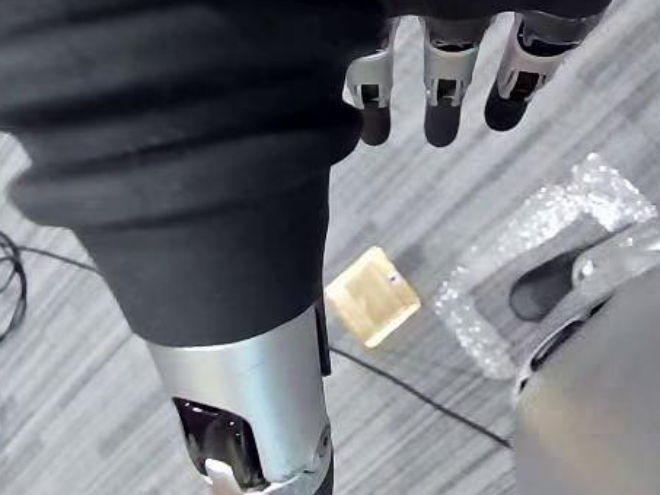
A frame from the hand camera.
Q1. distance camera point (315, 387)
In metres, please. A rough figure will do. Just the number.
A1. 0.07

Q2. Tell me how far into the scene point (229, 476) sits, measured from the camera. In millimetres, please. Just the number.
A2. 73

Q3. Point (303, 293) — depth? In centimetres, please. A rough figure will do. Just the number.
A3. 7

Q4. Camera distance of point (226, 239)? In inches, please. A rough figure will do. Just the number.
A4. 2

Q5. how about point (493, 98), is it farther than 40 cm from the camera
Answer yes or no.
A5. No

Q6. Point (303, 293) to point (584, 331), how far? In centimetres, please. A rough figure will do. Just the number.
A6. 16

